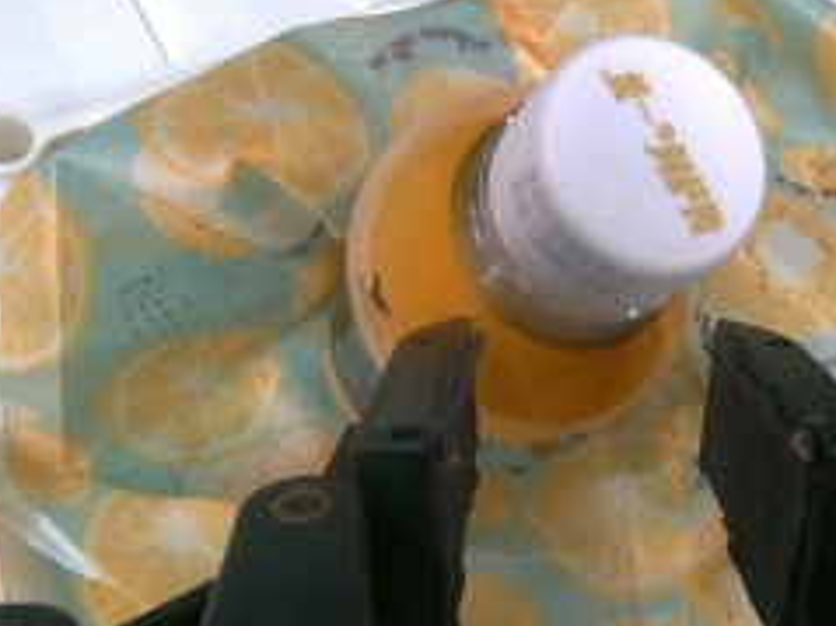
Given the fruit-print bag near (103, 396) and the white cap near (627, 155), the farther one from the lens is the fruit-print bag.
